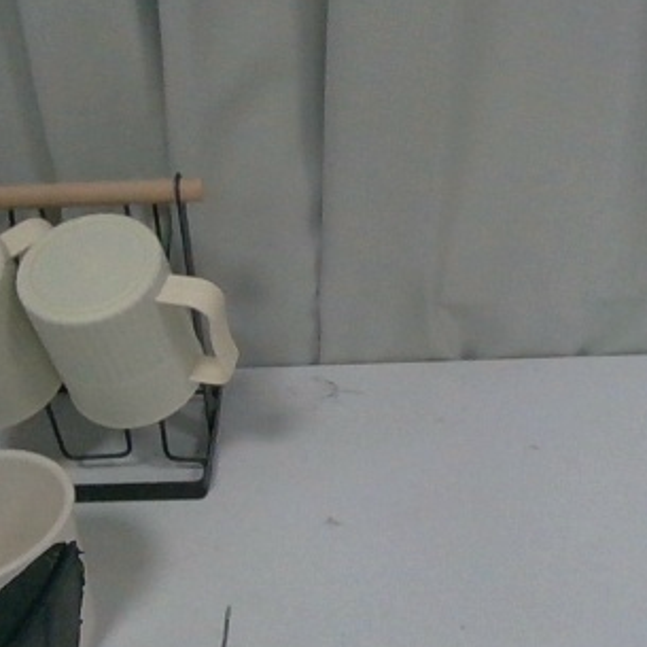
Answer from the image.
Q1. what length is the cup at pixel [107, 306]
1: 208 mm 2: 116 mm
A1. 2

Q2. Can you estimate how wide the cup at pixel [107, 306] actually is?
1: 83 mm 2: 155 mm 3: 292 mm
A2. 1

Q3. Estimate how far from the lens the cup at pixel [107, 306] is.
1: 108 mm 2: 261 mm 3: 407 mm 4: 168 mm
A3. 3

